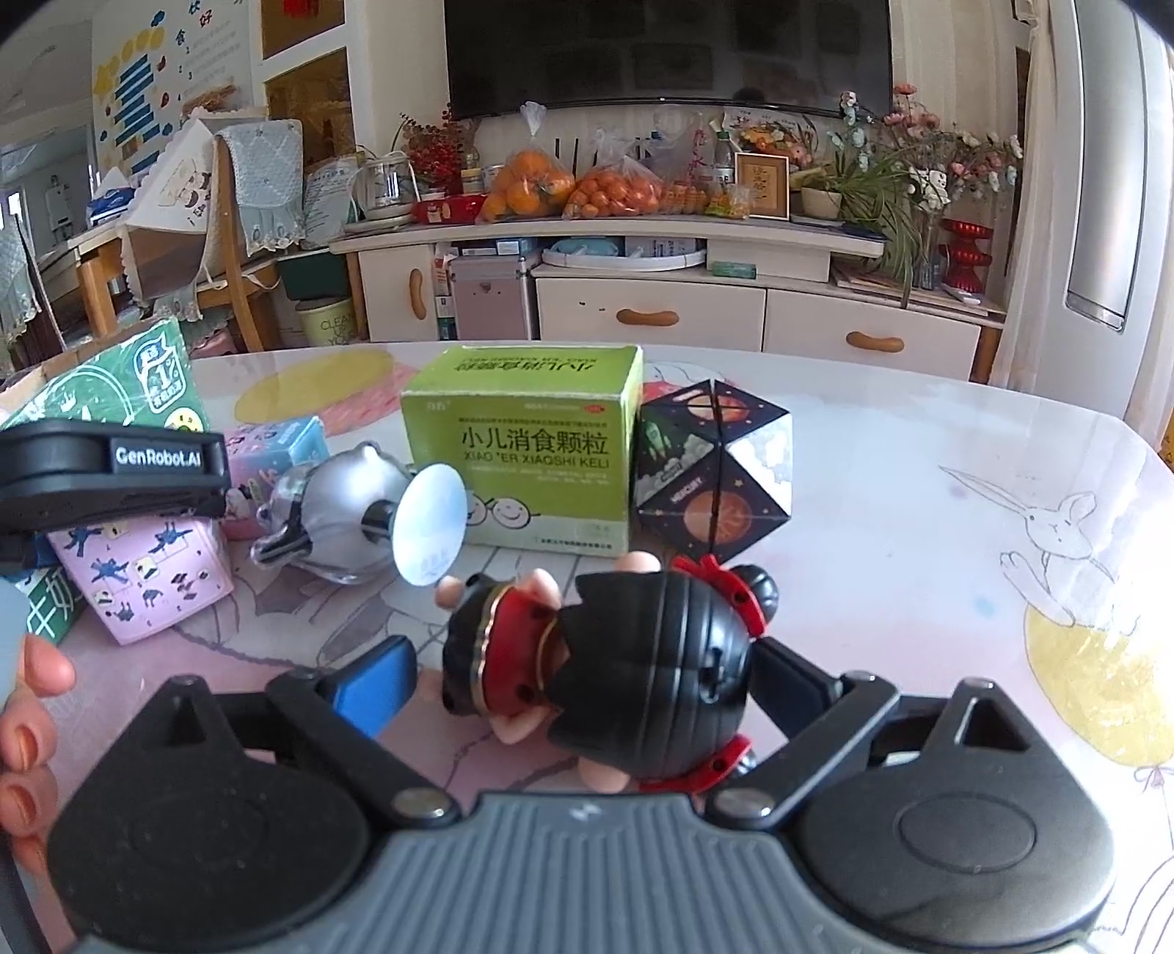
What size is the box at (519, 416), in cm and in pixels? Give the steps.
Real size ≈ 7.9 cm
Endpoints: (509, 546), (525, 346)
Size in the image = √((525 - 509)² + (546 - 346)²) = 201 px
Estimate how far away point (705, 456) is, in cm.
16.9
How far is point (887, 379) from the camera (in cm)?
33.4
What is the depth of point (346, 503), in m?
0.178
